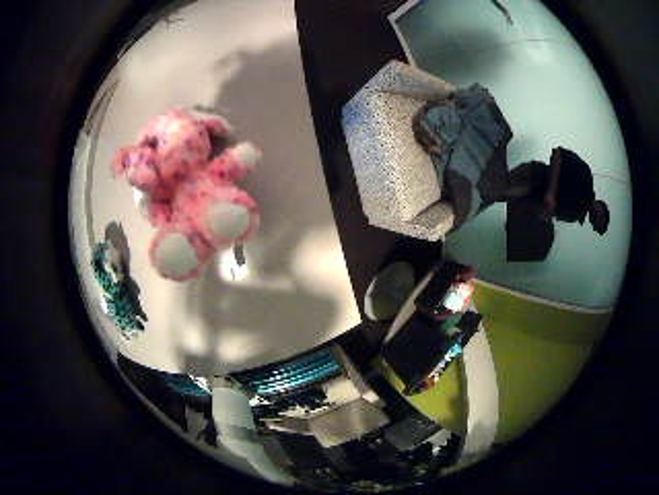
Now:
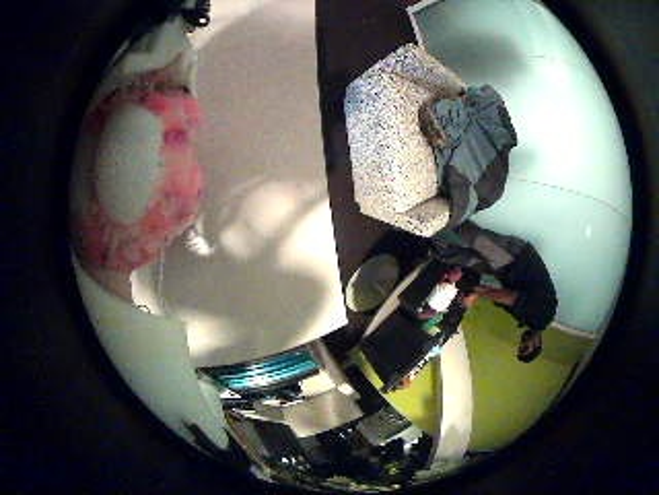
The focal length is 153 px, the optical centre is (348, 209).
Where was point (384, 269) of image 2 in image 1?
[398, 276]
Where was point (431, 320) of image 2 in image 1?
[448, 320]
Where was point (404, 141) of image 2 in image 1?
[403, 153]
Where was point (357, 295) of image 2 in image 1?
[374, 305]
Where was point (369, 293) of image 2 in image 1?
[386, 302]
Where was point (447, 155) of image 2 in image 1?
[446, 160]
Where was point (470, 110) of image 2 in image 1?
[461, 112]
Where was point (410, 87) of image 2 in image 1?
[401, 102]
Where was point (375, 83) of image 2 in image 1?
[369, 103]
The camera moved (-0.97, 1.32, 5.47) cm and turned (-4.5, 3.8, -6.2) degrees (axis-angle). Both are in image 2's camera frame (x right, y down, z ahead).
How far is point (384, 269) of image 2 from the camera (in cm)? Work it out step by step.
In image 1: (398, 276)
Lens distortion: small
With the camera's turn undone = (398, 276) rotated by (4.5, -3.8, 6.2) degrees = (379, 265)
Disparity in x = 379 − 384 = -5 px, too small to triangulate
Depth ≈ 139.5 cm
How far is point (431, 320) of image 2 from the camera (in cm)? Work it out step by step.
In image 1: (448, 320)
Lens distortion: too large to triangulate
Depth ≈ 71.3 cm
